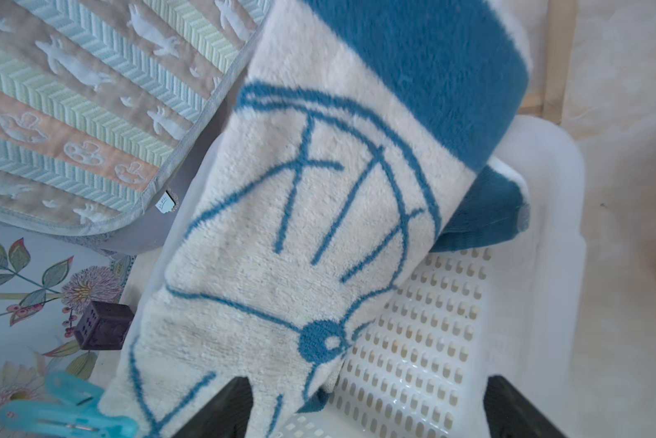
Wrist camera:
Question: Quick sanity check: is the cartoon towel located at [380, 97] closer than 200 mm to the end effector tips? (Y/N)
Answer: Y.

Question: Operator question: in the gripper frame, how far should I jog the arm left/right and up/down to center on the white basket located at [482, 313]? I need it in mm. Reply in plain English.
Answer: The alignment correction needed for the white basket located at [482, 313] in the tool frame is 94 mm right and 66 mm down.

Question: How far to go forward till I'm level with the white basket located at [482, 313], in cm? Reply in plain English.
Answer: Measured along the approach axis, the fingertips are short of the white basket located at [482, 313] by 11.8 cm.

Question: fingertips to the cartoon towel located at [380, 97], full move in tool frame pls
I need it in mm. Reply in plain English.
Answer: The hand-frame displacement from the fingertips to the cartoon towel located at [380, 97] is 5 mm right, 85 mm up and 76 mm forward.

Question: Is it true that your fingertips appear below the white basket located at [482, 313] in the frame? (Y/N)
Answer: Y.

